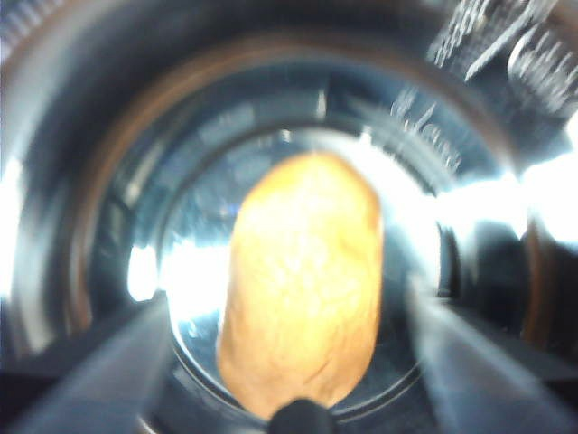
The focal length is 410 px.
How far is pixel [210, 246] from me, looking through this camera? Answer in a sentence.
Pixel [210, 246] sits 0.187 m from the camera.

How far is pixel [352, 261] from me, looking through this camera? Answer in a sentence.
Pixel [352, 261] sits 0.105 m from the camera.

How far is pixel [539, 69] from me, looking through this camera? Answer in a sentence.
Pixel [539, 69] sits 0.125 m from the camera.

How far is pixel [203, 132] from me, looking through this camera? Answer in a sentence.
Pixel [203, 132] sits 0.180 m from the camera.

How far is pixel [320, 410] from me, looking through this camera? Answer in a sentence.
Pixel [320, 410] sits 0.073 m from the camera.

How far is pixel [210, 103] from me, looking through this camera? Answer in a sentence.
Pixel [210, 103] sits 0.172 m from the camera.

